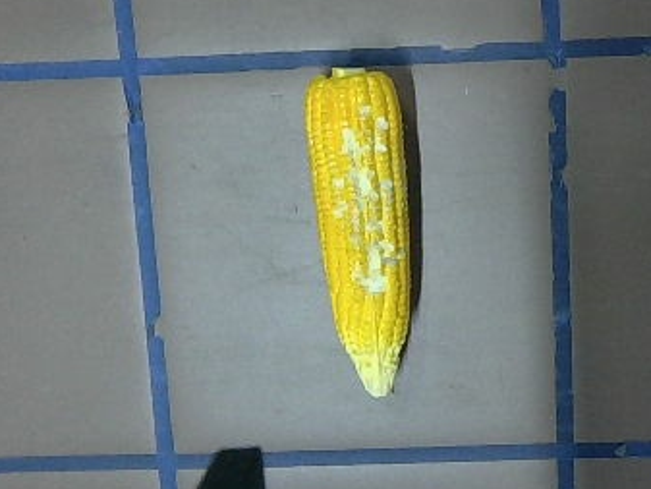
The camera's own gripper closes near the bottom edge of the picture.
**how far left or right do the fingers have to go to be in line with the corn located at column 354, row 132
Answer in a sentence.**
Taken left-right from the claw, the corn located at column 354, row 132 is located 6.9 cm to the left.

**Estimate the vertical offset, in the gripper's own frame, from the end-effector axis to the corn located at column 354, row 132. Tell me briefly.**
You'd move 3.0 cm up.

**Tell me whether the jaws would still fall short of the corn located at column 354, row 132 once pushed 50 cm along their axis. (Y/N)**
N.

